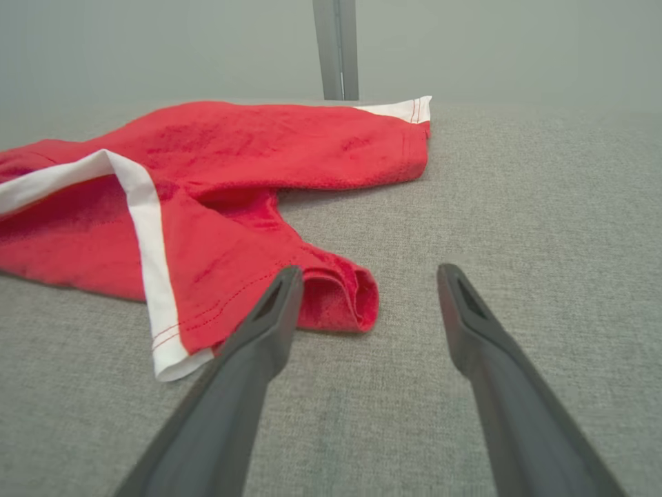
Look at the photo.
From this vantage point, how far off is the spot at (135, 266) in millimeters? 189 mm
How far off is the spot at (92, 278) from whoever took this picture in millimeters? 191 mm
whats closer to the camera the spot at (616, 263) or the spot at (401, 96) The spot at (616, 263)
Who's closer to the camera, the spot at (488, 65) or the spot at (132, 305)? The spot at (132, 305)
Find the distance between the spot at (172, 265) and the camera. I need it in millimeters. 173 mm
